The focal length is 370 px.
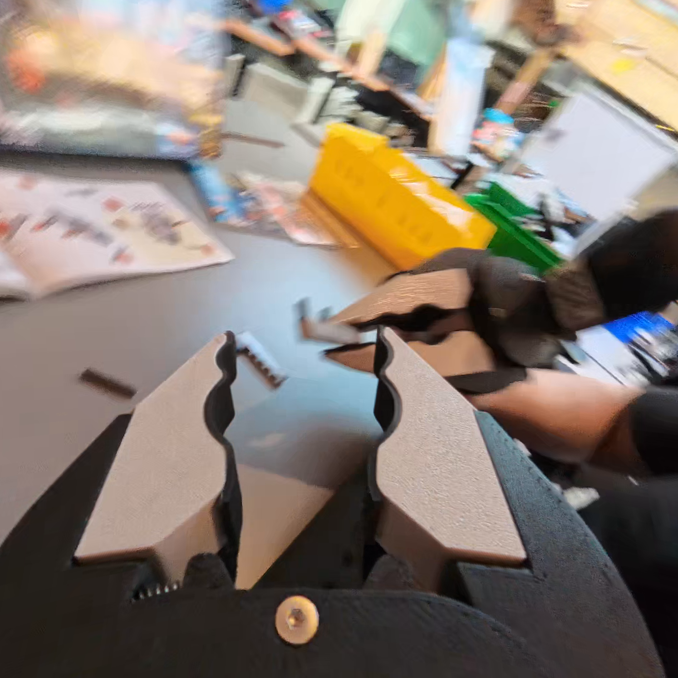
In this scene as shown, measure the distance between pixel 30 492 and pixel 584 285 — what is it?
31.1 centimetres

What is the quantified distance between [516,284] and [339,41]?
334.3 centimetres

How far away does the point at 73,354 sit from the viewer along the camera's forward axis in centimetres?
21.1

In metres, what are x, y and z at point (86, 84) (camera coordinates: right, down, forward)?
(-0.219, -0.218, 0.313)

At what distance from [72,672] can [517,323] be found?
9.79 inches

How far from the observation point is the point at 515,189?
1.781 m

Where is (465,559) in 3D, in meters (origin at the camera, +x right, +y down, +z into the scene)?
(0.021, 0.037, 0.061)

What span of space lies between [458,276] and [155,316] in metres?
0.215

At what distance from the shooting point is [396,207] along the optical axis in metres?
0.588

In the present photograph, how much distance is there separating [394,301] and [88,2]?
35.5 centimetres

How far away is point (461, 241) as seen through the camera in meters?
0.555

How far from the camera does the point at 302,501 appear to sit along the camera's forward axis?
0.230 metres

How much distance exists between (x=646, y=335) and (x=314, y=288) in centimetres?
608.5

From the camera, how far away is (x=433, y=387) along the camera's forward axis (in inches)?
4.03

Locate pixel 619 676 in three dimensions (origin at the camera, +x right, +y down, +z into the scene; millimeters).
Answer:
(36, 44, 48)

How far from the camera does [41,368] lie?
0.641ft

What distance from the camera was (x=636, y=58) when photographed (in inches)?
215.34

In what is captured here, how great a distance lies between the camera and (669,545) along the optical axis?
9.52 inches
